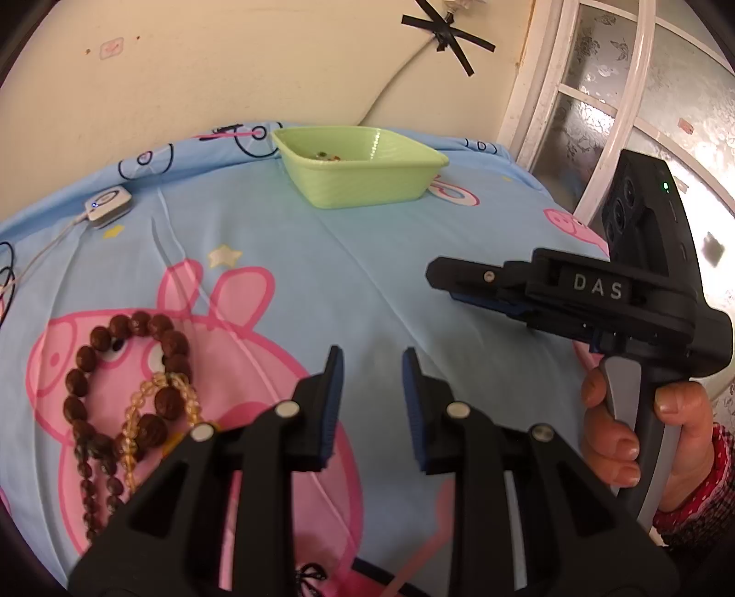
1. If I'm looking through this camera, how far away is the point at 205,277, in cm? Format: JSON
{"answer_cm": 17}
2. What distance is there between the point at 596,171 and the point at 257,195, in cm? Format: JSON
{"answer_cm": 61}
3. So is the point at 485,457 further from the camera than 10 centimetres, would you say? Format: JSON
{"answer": false}
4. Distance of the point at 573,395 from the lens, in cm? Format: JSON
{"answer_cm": 15}
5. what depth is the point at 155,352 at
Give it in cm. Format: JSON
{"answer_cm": 13}
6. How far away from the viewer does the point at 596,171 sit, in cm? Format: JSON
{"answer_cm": 40}
